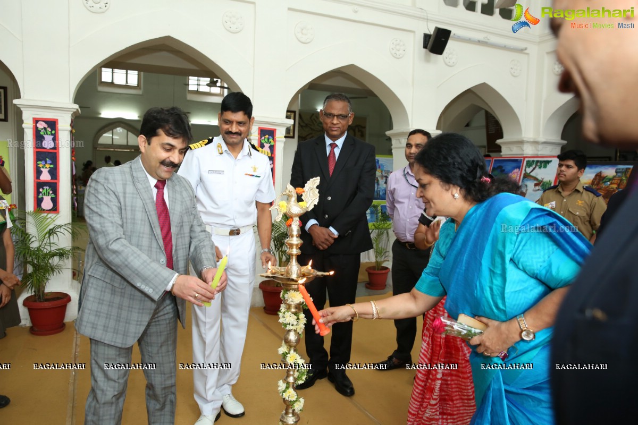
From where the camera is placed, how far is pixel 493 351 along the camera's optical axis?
1.59 m

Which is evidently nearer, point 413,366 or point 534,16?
point 413,366

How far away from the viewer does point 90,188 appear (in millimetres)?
2082

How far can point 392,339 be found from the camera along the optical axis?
4617 mm

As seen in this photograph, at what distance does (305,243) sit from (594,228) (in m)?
3.02

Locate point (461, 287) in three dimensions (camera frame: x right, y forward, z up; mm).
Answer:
(535, 1764, -281)

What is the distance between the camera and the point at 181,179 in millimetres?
2438

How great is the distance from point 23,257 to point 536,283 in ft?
15.3

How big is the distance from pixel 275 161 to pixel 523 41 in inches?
183

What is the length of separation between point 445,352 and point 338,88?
8.60 m

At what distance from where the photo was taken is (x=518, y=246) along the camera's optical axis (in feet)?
5.19

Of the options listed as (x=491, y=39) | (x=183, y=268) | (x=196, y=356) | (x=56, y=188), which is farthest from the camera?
(x=491, y=39)

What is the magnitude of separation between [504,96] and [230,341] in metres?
6.17

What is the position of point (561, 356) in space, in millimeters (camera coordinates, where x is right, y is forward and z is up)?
(220, 426, -131)

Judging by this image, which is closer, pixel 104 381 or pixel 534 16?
pixel 104 381

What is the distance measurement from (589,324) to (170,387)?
2.30 meters

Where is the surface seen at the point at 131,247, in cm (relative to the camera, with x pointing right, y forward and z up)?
(-80, 199, -15)

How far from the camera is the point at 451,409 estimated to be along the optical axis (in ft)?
8.40

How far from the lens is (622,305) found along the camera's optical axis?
1.27ft

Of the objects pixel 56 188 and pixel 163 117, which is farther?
pixel 56 188

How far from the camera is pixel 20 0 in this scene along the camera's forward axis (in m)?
4.55

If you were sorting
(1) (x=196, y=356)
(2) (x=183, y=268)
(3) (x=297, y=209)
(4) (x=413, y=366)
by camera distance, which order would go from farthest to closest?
(4) (x=413, y=366), (1) (x=196, y=356), (2) (x=183, y=268), (3) (x=297, y=209)

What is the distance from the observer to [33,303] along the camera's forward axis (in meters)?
4.49
